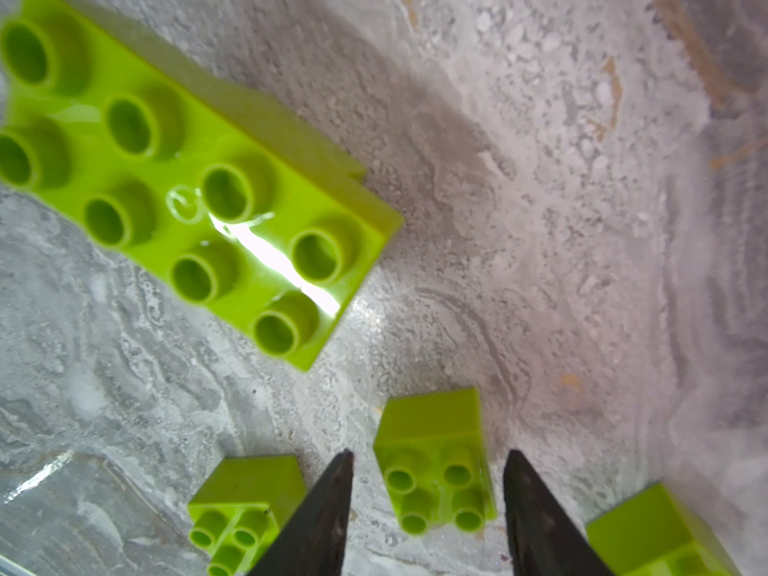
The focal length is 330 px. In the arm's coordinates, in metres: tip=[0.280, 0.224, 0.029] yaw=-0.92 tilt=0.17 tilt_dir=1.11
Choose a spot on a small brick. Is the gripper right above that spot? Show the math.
Small brick: at (433, 463)
Spot straight below the gripper: (425, 471)
Error right in the image ≈ 0.002 m
Error up in the image ≈ 0.002 m
Image right, in the arm's axes = (cos(yaw), sin(yaw)) = (cos(-0.92), sin(-0.92)) = (0.606, -0.796)
Image up, in the arm's axes = (-sin(yaw), cos(yaw)) = (0.796, 0.606)
Move = error right · image right + error up · image up = 0.002 · (0.606, -0.796) + 0.002 · (0.796, 0.606) = (0.003, 0.000) m
Target = tip + move = (0.280, 0.224) + (0.003, 0.000) = (0.283, 0.224) m
Length of the move = √(0.003² + 0.000²) = 0.003 m
Lined up (within 0.02 m)? 0.003 < 0.02, so yes
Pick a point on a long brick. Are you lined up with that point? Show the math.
Long brick: at (184, 186)
Spot straight below the gripper: (425, 471)
Error right in the image ≈ -0.039 m
Error up in the image ≈ 0.075 m
Image right, in the arm's axes = (cos(yaw), sin(yaw)) = (cos(-0.92), sin(-0.92)) = (0.606, -0.796)
Image up, in the arm's axes = (-sin(yaw), cos(yaw)) = (0.796, 0.606)
Move = error right · image right + error up · image up = -0.039 · (0.606, -0.796) + 0.075 · (0.796, 0.606) = (0.036, 0.076) m
Target = tip + move = (0.280, 0.224) + (0.036, 0.076) = (0.316, 0.300) m
Length of the move = √(0.036² + 0.076²) = 0.084 m
Lined up (within 0.02 m)? 0.084 ≥ 0.02, so no
